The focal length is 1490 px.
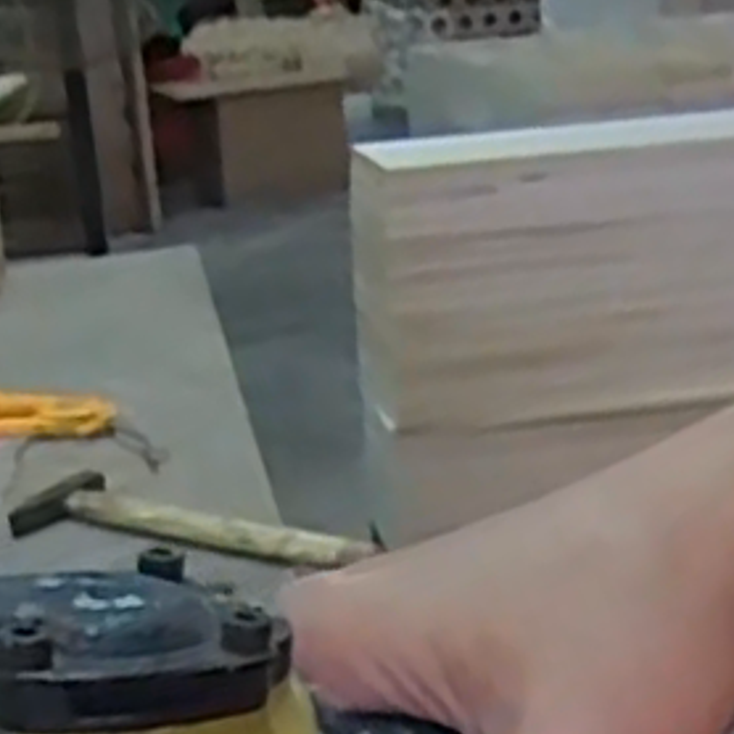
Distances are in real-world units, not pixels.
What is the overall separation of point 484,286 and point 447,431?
9.9 centimetres

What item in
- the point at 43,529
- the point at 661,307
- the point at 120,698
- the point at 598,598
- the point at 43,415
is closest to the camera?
the point at 120,698

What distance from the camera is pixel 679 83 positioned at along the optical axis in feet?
8.026

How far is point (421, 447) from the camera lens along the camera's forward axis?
3.175ft

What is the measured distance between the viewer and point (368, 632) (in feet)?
0.897

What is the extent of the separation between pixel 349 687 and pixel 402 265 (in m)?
0.667

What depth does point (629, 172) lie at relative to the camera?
3.148 feet

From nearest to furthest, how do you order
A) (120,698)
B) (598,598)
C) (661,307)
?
(120,698), (598,598), (661,307)

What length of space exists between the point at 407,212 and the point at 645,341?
0.629ft

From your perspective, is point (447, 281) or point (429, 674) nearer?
point (429, 674)

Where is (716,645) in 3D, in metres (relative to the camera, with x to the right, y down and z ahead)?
(0.062, 0.050, 0.270)

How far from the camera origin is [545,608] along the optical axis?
0.879 ft

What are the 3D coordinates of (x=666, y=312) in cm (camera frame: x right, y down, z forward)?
(19.6, -3.5, 99.8)

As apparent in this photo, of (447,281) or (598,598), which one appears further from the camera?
(447,281)

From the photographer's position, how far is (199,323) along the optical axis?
4.191 feet

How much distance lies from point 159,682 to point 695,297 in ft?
2.704

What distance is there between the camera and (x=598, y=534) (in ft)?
0.917

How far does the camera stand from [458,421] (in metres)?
0.969

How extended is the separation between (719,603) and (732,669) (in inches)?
0.46

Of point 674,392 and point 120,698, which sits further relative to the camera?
point 674,392

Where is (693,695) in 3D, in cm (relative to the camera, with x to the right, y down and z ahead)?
(5.7, 5.7, 26.4)

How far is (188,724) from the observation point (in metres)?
0.225

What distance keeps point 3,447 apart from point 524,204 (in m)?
0.414
